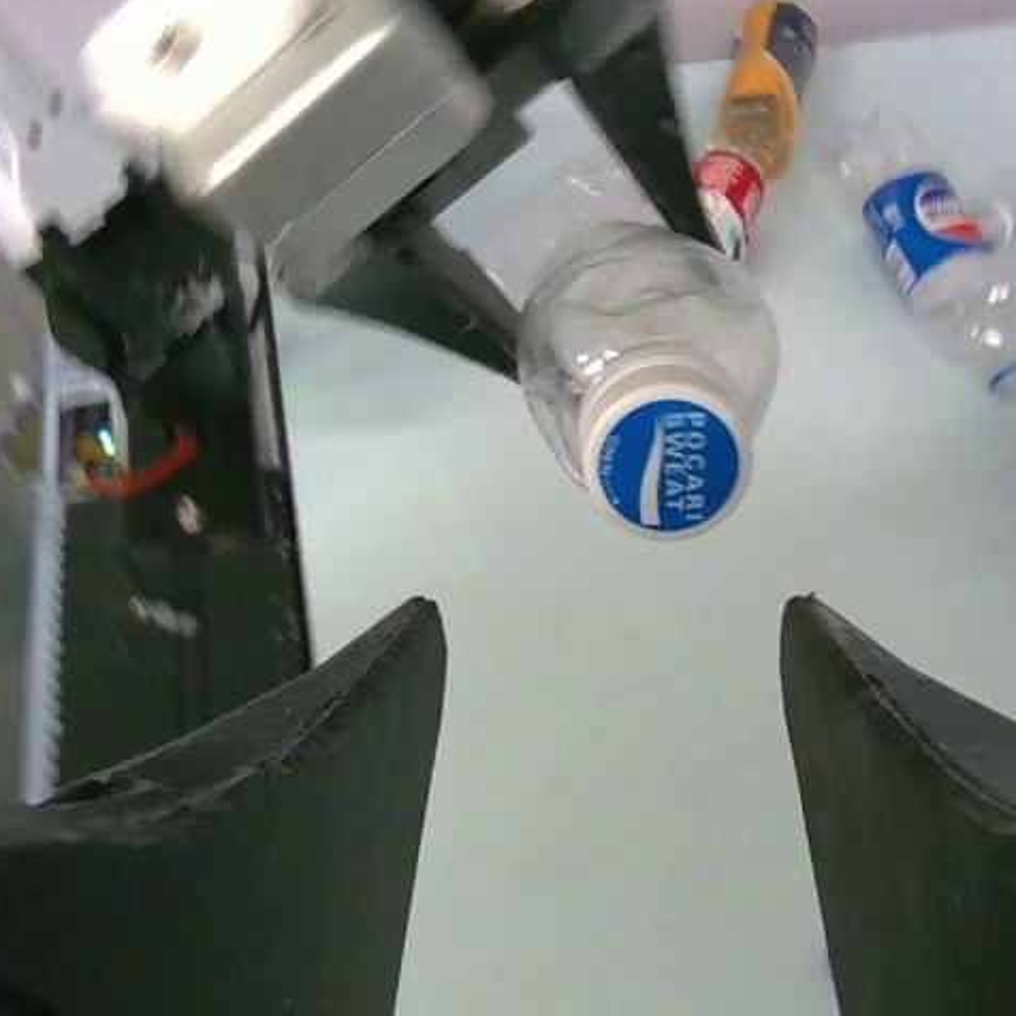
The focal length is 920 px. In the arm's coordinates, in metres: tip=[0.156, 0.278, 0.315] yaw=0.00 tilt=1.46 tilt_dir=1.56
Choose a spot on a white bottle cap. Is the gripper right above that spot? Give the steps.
White bottle cap: at (664, 445)
Where the gripper would land: (586, 920)
Error right in the picture ≈ 0.009 m
Error up in the picture ≈ 0.026 m
Picture right, in the arm's axes = (cos(yaw), sin(yaw)) = (cos(0.00), sin(0.00)) = (1.000, 0.000)
Picture up, in the arm's axes = (-sin(yaw), cos(yaw)) = (0.000, 1.000)
Move = error right · picture right + error up · picture up = 0.009 · (1.000, 0.000) + 0.026 · (0.000, 1.000) = (0.009, 0.026) m
Goal = tip + move = (0.156, 0.278) + (0.009, 0.026) = (0.165, 0.304) m
Distance to move = √(0.009² + 0.026²) = 0.028 m
Lined up (within 0.02 m)? 0.028 ≥ 0.02, so no
